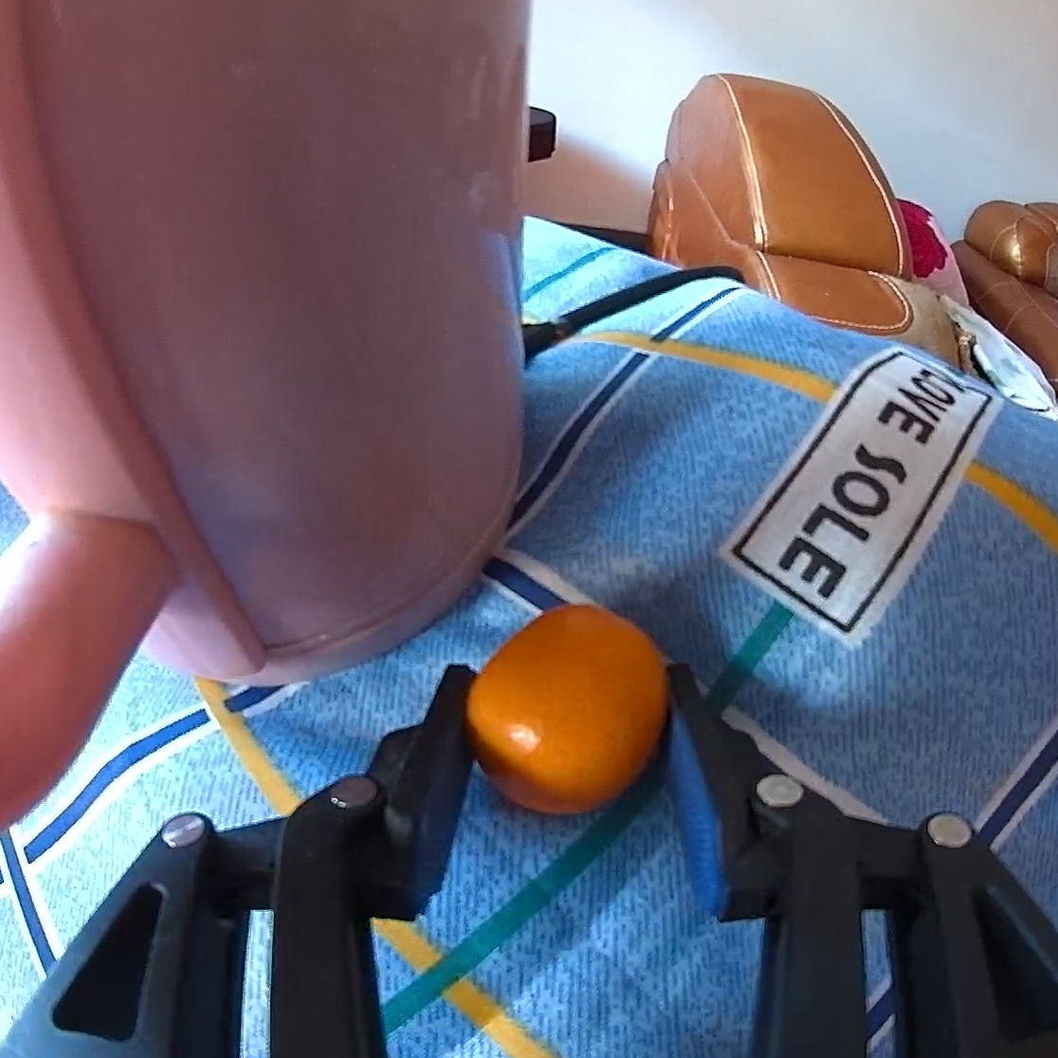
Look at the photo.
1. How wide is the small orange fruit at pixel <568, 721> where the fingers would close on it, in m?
0.039 metres
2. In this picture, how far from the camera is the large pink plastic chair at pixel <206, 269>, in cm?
5.1 centimetres
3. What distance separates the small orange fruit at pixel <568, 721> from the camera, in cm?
9.1 centimetres
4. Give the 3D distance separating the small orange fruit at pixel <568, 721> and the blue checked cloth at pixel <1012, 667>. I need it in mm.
88 millimetres
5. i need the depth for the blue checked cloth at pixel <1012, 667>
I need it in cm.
8.8 centimetres
